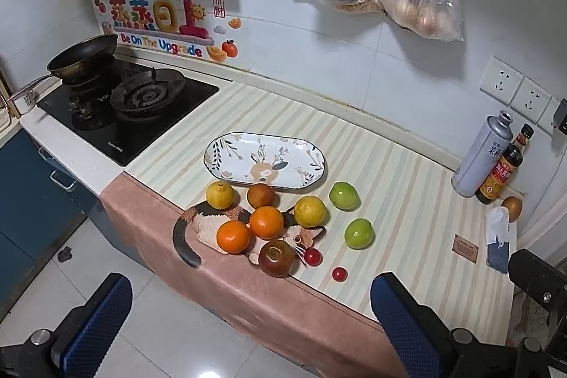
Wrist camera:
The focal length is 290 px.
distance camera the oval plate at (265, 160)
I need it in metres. 0.683m
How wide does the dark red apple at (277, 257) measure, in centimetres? 6.2cm
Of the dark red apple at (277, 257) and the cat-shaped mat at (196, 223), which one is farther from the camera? The cat-shaped mat
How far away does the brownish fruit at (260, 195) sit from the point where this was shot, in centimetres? 57.4cm
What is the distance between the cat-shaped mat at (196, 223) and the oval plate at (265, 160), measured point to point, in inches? 8.7in
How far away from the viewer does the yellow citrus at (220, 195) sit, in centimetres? 57.8cm
